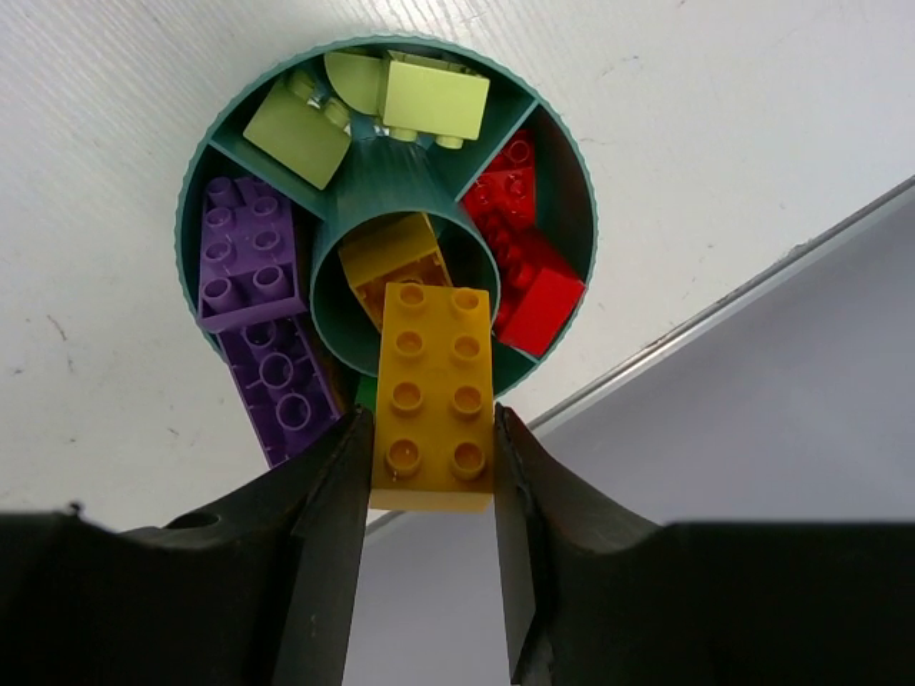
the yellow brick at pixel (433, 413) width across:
3.1 cm
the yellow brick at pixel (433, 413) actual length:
6.4 cm
